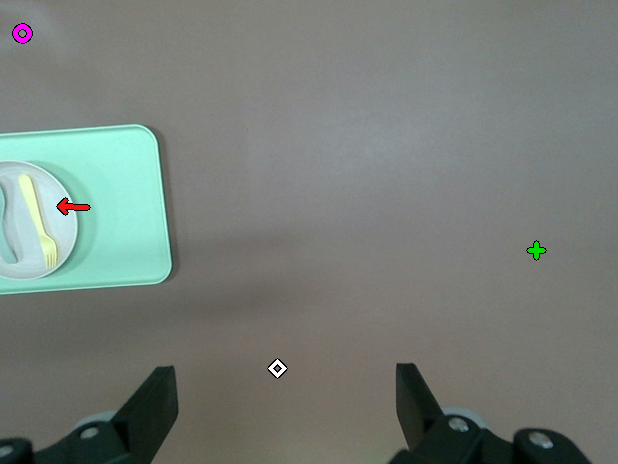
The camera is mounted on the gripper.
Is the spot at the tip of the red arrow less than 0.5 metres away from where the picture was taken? No.
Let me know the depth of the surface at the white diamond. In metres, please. 0.666 metres.
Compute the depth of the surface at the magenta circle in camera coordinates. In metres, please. 0.591 metres.
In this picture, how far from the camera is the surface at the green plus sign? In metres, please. 0.635 metres.
